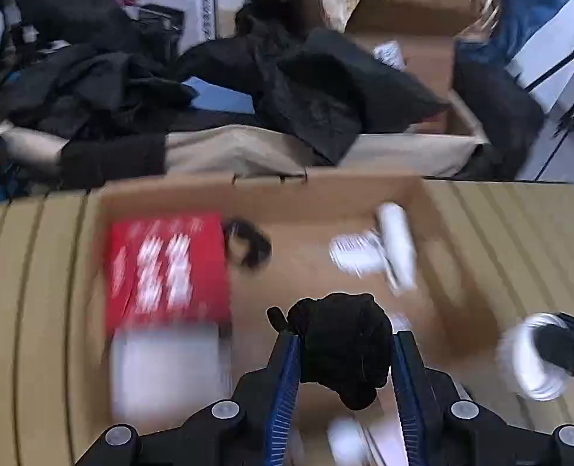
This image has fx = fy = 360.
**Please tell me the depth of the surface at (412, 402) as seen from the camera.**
Approximately 79 mm.

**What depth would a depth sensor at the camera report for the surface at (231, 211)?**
Approximately 336 mm.

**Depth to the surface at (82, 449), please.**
Approximately 216 mm.

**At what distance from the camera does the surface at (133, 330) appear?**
Approximately 246 mm.

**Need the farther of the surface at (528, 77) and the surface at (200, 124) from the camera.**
The surface at (528, 77).

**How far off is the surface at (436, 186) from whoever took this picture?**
Approximately 453 mm.

